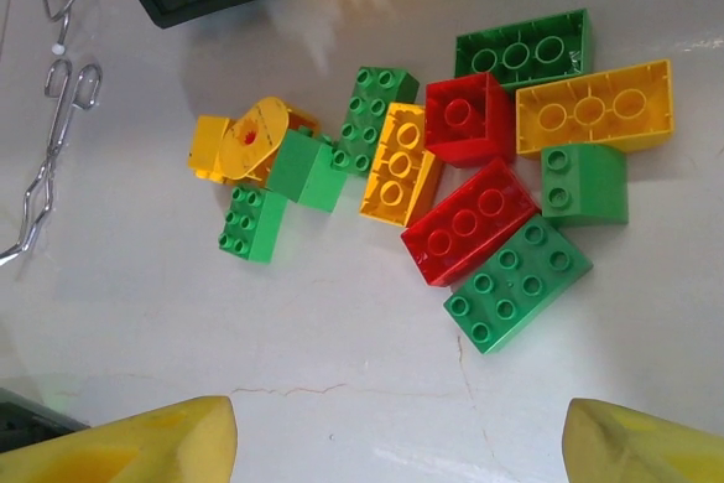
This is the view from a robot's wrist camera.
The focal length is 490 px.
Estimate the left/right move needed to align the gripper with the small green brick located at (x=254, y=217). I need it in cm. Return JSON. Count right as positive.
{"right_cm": -9.4}
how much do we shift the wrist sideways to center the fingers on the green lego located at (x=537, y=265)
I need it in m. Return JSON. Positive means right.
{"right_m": 0.062}
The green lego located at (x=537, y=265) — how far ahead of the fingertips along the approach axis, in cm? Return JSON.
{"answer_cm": 12.2}
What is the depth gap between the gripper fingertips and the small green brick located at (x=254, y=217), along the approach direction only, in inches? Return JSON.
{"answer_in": 8.7}
